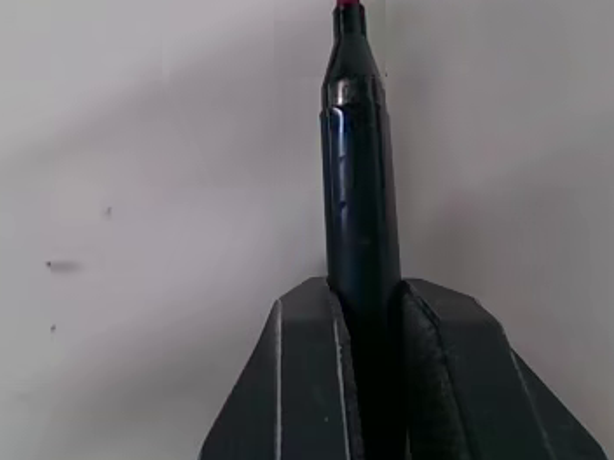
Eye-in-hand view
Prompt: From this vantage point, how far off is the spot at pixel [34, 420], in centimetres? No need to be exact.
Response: Around 10 cm

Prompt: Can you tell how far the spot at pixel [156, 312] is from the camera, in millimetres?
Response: Around 105 mm

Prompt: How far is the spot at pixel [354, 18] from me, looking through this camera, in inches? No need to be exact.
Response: Around 4 in

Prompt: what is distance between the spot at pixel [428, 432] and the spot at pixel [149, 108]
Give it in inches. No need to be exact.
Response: Around 3 in

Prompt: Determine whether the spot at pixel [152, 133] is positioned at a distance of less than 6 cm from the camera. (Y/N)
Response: N

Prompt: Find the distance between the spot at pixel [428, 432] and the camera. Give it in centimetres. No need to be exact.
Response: Around 7 cm

